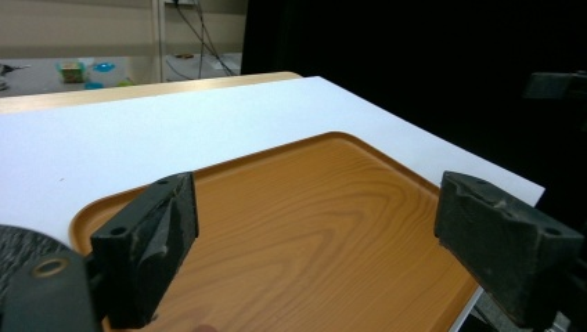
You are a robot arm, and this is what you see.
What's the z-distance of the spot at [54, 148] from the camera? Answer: 33.8 cm.
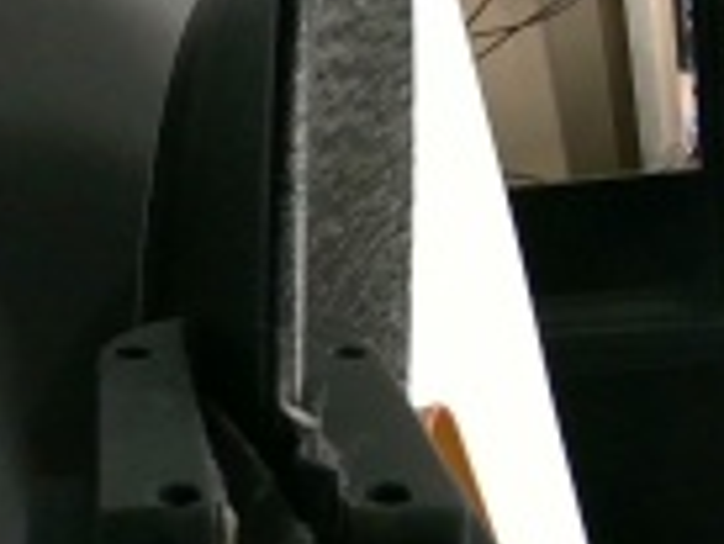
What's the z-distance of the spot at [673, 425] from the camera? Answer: 131.4 cm.
